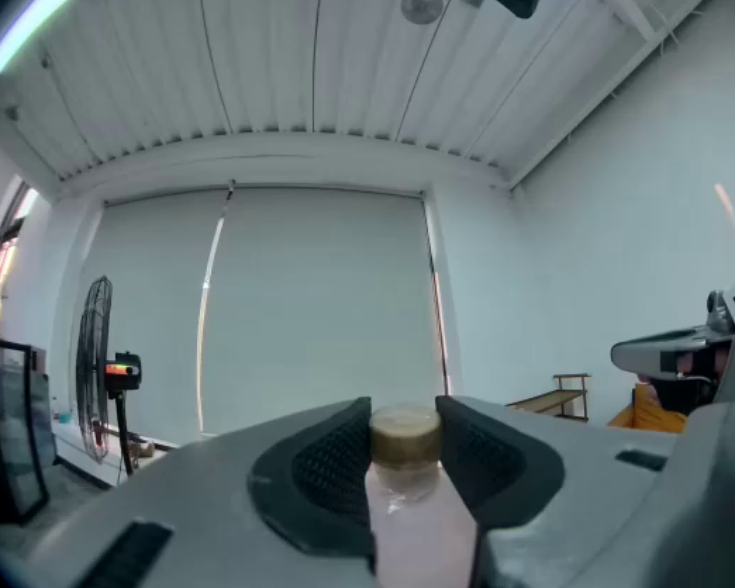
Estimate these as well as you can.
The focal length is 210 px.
Measured in 3D, the distance from point <342, 232> to point <430, 370> is 1.29 meters.
The camera sees point <363, 387> at a depth of 1.40 meters.
From point <587, 242> to point <485, 262> it is 0.90 meters.
Point <342, 232> lies at roughly 1.70 meters from the camera.
Weighing point <525, 145> against point <587, 242> for camera distance, the nearer is point <587, 242>.
